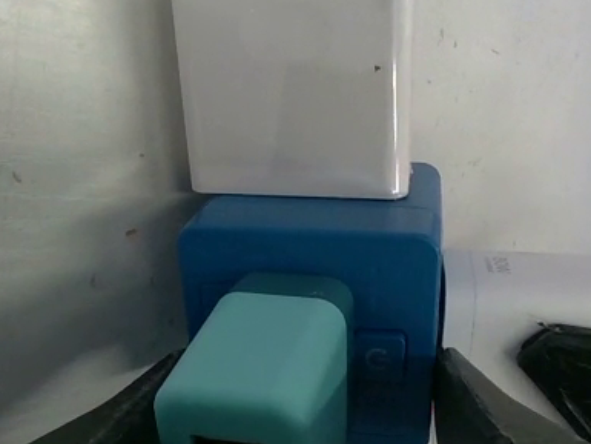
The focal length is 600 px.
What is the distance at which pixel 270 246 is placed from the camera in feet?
0.42

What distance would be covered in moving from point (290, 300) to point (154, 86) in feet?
0.23

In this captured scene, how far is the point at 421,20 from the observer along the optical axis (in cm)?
24.7

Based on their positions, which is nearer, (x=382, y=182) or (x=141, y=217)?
(x=382, y=182)

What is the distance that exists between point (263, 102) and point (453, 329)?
0.07m

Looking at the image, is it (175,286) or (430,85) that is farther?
(430,85)

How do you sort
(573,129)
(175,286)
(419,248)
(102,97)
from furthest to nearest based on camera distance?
(573,129)
(175,286)
(102,97)
(419,248)

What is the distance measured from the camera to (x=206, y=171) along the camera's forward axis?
14.8cm

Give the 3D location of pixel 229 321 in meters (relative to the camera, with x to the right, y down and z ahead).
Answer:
(-0.012, 0.019, 0.114)

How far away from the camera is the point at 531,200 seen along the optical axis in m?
0.41

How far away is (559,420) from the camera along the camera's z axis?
14.6 centimetres

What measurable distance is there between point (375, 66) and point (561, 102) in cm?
32.8

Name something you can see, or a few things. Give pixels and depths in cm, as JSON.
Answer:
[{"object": "teal plug", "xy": [257, 440], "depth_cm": 9.7}, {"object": "white adapter", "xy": [292, 68], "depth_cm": 13.6}, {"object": "blue socket cube", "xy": [310, 248], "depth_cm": 12.8}, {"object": "pale table", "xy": [3, 117], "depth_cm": 13.0}, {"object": "white plug", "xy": [548, 294], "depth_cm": 14.3}]

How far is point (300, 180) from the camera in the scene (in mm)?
143

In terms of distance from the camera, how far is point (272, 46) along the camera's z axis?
13.5cm

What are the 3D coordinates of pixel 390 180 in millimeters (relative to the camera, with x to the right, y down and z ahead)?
(22, -10, 139)

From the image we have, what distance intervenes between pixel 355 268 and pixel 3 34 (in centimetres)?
8.5

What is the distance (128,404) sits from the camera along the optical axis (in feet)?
0.36
